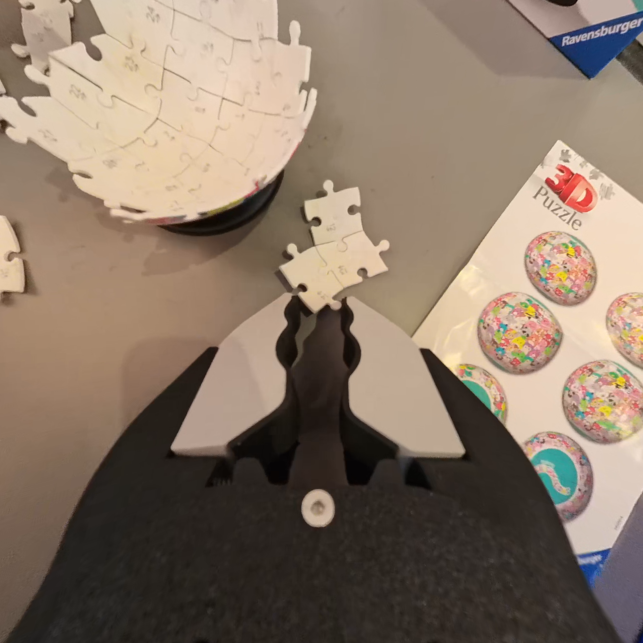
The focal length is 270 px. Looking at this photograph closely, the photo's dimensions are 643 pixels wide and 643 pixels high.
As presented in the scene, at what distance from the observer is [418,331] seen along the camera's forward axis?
0.147 metres

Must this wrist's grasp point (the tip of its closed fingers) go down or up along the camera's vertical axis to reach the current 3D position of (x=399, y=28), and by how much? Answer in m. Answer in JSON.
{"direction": "up", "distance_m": 0.174}

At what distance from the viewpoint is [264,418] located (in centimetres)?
6.9

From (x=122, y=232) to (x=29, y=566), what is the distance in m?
0.161

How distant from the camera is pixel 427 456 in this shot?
0.203 ft

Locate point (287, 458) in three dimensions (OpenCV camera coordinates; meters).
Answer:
(-0.017, 0.069, 0.135)

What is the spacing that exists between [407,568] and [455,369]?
12.0 cm

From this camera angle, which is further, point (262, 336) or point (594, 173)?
point (594, 173)

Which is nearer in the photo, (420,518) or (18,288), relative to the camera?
(420,518)

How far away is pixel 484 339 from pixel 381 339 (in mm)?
87

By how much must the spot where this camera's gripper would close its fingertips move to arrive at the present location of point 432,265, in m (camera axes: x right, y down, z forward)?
(0.064, -0.022, 0.011)

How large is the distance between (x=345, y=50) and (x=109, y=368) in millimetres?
227

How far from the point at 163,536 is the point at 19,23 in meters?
0.271

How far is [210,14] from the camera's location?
12.5 cm

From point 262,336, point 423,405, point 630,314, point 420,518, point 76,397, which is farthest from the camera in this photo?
point 630,314

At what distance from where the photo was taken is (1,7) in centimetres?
15.2

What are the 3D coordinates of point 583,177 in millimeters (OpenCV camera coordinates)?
(162, -89, 167)

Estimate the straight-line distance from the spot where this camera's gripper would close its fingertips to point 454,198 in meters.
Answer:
0.102

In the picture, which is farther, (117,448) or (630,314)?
(630,314)

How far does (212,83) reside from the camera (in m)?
0.137

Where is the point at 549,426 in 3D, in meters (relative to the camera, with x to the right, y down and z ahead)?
(0.123, 0.057, 0.146)

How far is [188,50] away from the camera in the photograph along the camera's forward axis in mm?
131

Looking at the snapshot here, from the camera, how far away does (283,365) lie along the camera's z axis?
0.089 meters

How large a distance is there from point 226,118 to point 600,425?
26.0 centimetres

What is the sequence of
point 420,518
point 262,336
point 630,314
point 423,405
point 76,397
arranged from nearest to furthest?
point 420,518
point 423,405
point 262,336
point 76,397
point 630,314

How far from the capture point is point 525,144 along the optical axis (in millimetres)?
167

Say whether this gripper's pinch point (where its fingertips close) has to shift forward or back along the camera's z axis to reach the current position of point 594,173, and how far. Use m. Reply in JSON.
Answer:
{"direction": "forward", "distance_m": 0.025}
